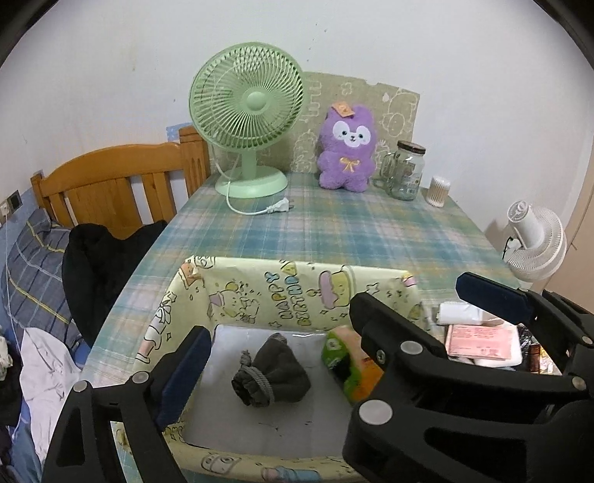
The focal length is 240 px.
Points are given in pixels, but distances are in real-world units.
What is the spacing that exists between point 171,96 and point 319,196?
0.494 meters

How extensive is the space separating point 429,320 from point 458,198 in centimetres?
70.9

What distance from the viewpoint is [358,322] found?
99 mm

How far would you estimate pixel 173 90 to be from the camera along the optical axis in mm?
488

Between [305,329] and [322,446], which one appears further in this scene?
[305,329]

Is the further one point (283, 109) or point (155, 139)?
point (155, 139)

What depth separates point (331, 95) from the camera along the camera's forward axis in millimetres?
521

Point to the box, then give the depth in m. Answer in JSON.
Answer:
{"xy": [254, 291], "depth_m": 0.200}

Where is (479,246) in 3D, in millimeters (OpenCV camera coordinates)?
(407, -1, 418)

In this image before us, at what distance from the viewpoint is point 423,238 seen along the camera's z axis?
0.419 metres

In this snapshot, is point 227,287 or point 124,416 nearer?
point 124,416

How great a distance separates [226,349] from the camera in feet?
0.702

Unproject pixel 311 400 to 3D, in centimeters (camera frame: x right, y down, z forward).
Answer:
(1.3, 14.0, 17.8)

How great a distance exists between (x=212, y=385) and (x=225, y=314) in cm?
7.2

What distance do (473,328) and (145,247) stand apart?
2.794ft

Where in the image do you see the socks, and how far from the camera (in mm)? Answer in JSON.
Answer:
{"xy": [271, 376], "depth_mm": 162}

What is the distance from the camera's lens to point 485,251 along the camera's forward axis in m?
0.404

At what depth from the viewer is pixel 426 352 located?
58 mm

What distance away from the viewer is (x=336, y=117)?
51.0 centimetres
